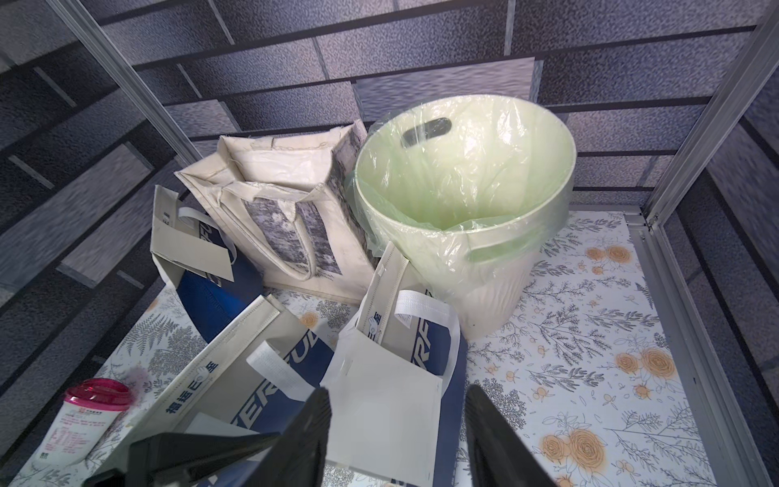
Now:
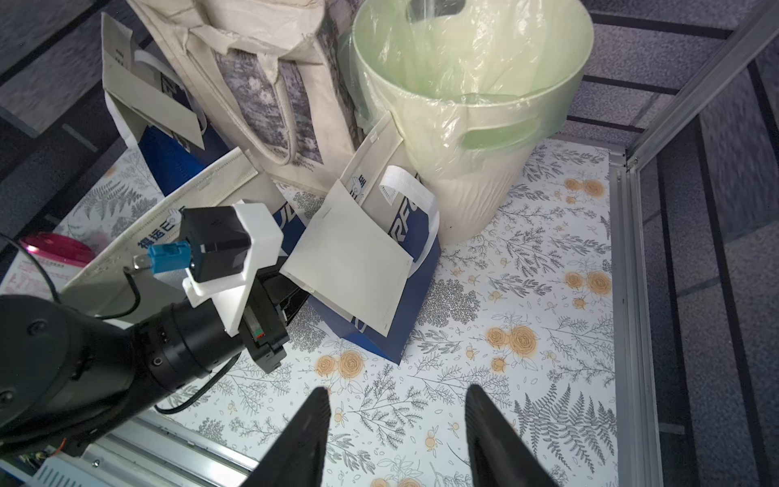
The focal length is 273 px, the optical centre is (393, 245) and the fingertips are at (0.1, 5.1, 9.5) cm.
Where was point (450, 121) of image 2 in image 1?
[452, 248]
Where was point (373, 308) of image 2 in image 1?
[411, 461]
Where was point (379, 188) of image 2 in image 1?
[395, 317]
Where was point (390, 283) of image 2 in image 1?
[423, 417]
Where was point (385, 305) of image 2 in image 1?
[423, 449]
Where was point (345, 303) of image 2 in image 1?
[382, 469]
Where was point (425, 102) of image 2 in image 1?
[425, 235]
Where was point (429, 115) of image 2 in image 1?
[430, 245]
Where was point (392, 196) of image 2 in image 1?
[408, 319]
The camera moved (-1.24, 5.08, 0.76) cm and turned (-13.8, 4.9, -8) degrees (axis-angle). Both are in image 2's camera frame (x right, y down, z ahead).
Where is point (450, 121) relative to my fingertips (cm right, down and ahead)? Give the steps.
Same point in image 1: (452, 248)
Lens distortion: small, but non-square pixels can throw off triangulation
Depth ≈ 25.4 cm
Right of the camera ≈ 5.4 cm
Down from the camera ≈ -10.8 cm
From the fingertips = (right, down, depth) − fingertips = (5.4, -10.8, 25.4) − (0.1, 5.1, 9.5) = (5.3, -15.9, 15.9) cm
Would the fingertips close on that exact spot? no
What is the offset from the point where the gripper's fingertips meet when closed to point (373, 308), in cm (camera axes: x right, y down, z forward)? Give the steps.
Same point in image 1: (411, 461)
Lens distortion: small, but non-square pixels can throw off triangulation
Depth ≈ 27.0 cm
Right of the camera ≈ -1.9 cm
Down from the camera ≈ 5.8 cm
From the fingertips = (right, down, depth) − fingertips = (-1.9, 5.8, 27.0) − (0.1, 5.1, 9.5) = (-2.0, 0.7, 17.5) cm
Would the fingertips close on that exact spot? no
